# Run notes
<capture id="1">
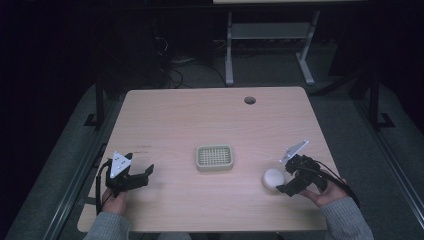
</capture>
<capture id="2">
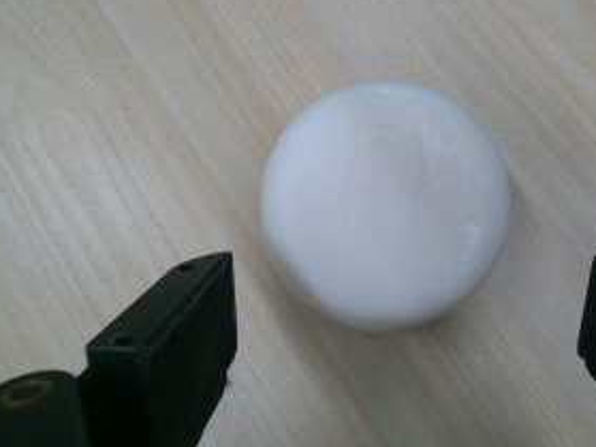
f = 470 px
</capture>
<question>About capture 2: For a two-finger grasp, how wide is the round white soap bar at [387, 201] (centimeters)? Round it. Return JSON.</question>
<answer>{"value_cm": 6}</answer>
